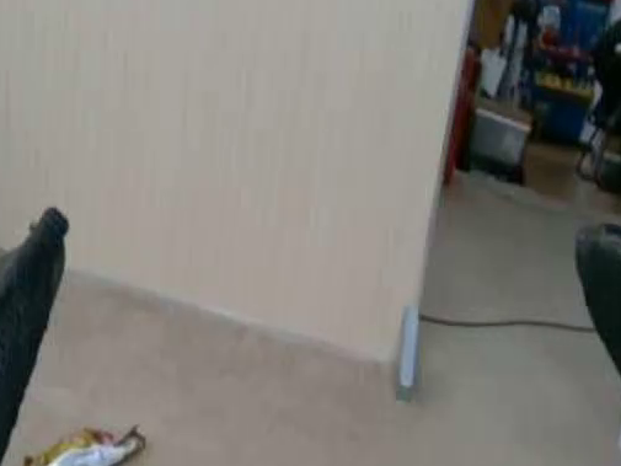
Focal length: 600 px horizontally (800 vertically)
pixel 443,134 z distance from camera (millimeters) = 1296
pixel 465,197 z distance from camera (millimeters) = 3217
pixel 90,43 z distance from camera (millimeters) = 1303
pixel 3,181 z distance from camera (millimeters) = 1367
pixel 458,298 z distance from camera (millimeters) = 1840
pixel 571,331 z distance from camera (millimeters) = 1827
